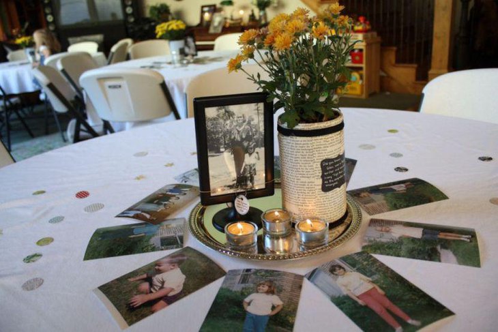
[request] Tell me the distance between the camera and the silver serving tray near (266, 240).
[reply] ~991 mm.
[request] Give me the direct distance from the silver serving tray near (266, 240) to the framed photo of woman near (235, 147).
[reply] ~154 mm.
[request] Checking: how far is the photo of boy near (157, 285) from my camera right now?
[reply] ~927 mm.
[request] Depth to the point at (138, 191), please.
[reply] ~1220 mm.
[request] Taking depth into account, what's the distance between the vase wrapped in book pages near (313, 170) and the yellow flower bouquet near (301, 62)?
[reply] ~152 mm.
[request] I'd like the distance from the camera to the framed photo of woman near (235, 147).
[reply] ~1048 mm.
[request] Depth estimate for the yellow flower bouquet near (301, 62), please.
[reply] ~949 mm.
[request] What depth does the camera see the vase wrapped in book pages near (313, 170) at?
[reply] ~979 mm.
